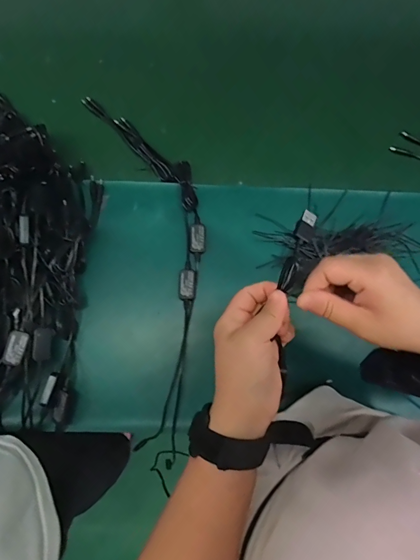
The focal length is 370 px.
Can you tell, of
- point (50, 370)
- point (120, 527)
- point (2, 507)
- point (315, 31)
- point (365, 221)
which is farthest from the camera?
point (120, 527)

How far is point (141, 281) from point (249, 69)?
576mm

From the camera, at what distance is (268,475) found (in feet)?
1.194

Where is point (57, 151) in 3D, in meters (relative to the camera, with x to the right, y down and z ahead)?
(-0.228, -0.192, 0.557)

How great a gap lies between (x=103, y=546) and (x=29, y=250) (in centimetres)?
101.9

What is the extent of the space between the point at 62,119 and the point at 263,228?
0.349 meters

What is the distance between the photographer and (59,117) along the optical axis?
1.874 ft

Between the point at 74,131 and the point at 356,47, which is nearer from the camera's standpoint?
the point at 74,131

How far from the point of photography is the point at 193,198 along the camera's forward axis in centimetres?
53.3

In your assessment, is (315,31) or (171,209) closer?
(171,209)

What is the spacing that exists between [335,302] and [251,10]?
67.8cm

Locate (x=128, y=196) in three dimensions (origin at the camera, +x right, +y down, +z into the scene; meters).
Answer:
(-0.118, -0.121, 0.542)

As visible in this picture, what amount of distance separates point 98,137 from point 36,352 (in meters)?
0.328

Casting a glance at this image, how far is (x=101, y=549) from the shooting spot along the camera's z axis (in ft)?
3.560

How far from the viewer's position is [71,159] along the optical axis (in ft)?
1.830

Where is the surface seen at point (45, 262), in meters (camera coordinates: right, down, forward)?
(-0.211, -0.023, 0.479)

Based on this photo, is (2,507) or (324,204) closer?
(2,507)

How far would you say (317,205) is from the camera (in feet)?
1.771

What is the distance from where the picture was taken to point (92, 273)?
20.28 inches

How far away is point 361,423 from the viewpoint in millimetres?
370

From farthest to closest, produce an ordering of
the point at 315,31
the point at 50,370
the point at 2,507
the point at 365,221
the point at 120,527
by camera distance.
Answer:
the point at 120,527 → the point at 315,31 → the point at 365,221 → the point at 50,370 → the point at 2,507

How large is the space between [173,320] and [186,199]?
0.171 metres

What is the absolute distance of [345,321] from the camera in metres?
0.285
